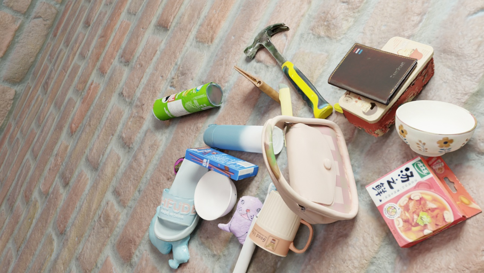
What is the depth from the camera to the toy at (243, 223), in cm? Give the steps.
Opposite edges: (257, 197), (231, 232)
Real size parallel to the image plane: about 9.7 cm
Apparent size = sqrt((257 - 231)^2 + (232 - 197)^2) = 44 px
Focal length: about 350 px
Distance = focal length * real size / apparent size = 350 * 9.7 / 44 = 77.2 cm
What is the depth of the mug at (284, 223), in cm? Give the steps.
Opposite edges: (258, 214), (311, 241)
Real size parallel to the image plane: about 11.7 cm
Apparent size = sqrt((311 - 258)^2 + (241 - 214)^2) = 59 px
Distance = focal length * real size / apparent size = 350 * 11.7 / 59 = 69.4 cm
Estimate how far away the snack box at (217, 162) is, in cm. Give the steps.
Opposite edges: (186, 150), (254, 176)
Real size parallel to the image plane: about 17.2 cm
Apparent size = sqrt((254 - 186)^2 + (176 - 150)^2) = 73 px
Distance = focal length * real size / apparent size = 350 * 17.2 / 73 = 82.5 cm
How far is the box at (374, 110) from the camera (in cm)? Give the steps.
Opposite edges: (423, 43), (355, 126)
Real size parallel to the image plane: about 19.4 cm
Apparent size = sqrt((423 - 355)^2 + (126 - 43)^2) = 107 px
Distance = focal length * real size / apparent size = 350 * 19.4 / 107 = 63.5 cm
